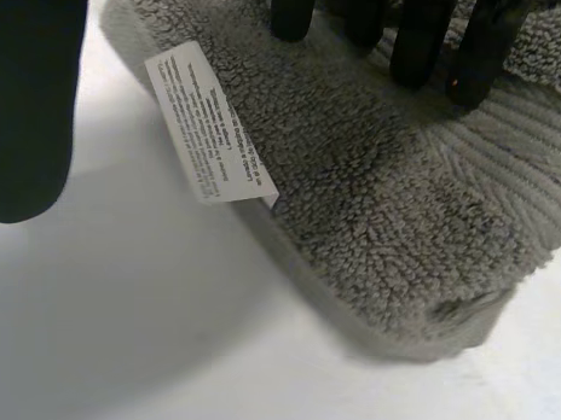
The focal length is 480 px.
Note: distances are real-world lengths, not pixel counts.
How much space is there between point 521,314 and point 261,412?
15.3cm

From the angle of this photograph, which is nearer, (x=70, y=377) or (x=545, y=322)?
(x=70, y=377)

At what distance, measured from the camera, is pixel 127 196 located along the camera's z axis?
0.14 meters

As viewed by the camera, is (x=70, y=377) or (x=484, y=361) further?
(x=484, y=361)

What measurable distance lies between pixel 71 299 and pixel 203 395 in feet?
0.14

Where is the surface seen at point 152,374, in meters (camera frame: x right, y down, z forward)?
(-0.033, 0.042, 0.125)

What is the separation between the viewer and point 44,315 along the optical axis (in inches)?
4.71

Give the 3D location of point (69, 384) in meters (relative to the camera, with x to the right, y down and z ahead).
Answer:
(-0.050, 0.041, 0.115)

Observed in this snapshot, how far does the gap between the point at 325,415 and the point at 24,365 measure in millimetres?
81

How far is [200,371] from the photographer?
130 mm

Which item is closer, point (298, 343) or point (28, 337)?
point (28, 337)

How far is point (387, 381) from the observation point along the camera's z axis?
0.524 feet

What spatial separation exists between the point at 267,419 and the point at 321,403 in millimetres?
19

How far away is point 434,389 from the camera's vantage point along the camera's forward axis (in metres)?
0.17

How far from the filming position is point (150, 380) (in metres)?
0.12

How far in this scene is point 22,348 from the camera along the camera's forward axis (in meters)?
0.11

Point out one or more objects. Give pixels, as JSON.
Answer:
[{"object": "white label", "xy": [210, 121]}]

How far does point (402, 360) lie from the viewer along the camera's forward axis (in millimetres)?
166
